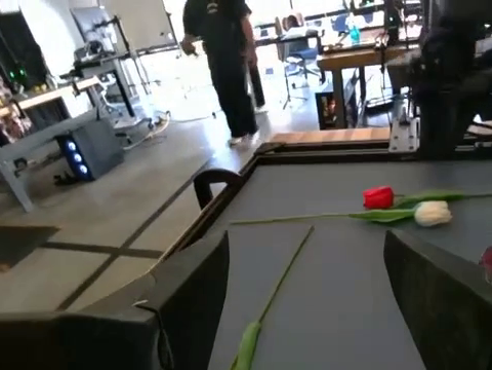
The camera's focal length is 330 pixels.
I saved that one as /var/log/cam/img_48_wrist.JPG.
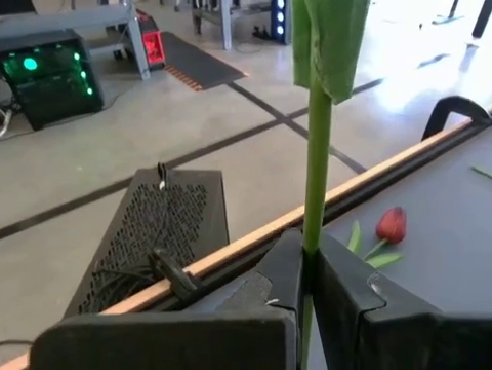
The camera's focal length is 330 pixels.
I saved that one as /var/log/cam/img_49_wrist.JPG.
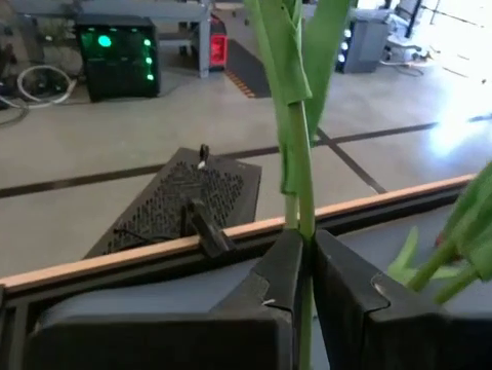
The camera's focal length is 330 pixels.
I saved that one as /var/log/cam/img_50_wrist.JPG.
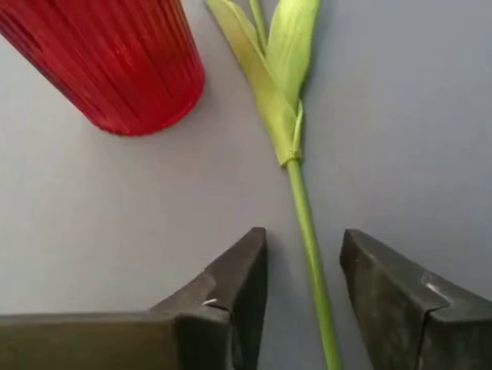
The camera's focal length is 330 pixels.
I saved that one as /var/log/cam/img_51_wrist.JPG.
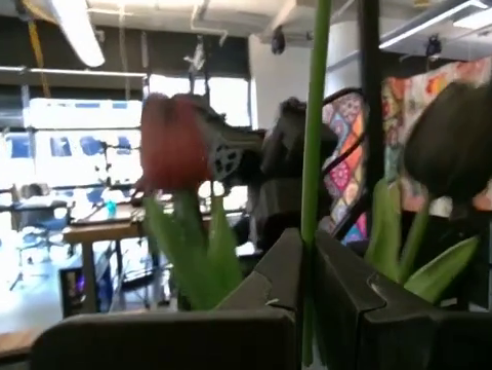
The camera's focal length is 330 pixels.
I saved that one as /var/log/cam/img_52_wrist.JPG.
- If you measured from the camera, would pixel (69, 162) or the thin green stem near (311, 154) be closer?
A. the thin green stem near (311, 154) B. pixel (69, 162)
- A
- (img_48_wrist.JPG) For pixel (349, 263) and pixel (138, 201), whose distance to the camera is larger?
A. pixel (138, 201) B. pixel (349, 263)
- A
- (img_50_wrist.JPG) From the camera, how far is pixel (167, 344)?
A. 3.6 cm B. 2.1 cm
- A
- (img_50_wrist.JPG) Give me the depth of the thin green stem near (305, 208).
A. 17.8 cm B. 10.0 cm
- B
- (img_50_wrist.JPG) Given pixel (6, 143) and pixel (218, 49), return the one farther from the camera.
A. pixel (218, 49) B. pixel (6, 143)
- A
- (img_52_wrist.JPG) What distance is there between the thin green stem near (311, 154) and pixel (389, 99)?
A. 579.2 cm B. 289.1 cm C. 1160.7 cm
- B
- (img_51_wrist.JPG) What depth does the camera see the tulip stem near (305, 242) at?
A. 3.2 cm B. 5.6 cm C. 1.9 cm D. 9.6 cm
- D
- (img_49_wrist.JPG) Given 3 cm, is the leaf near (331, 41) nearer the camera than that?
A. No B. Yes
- A
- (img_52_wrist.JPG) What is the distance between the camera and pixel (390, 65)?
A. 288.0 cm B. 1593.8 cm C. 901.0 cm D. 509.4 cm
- D
